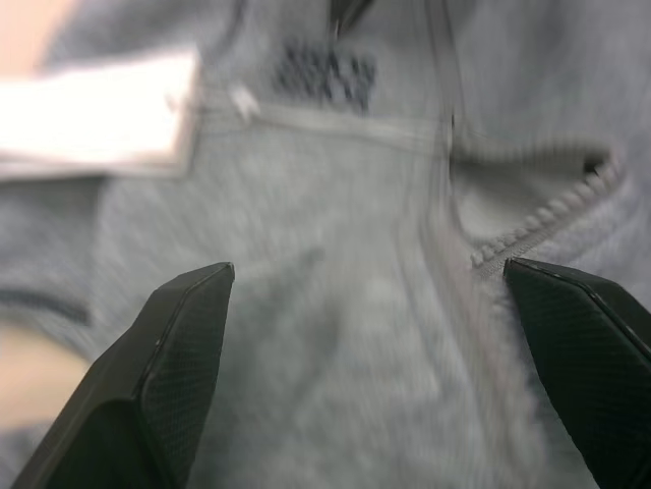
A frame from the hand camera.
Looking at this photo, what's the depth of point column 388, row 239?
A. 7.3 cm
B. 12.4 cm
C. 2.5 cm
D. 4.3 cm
B
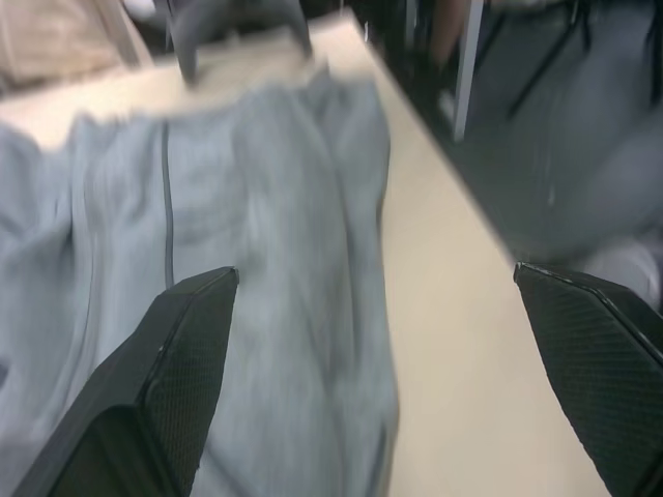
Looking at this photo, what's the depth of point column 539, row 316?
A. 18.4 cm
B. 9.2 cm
B
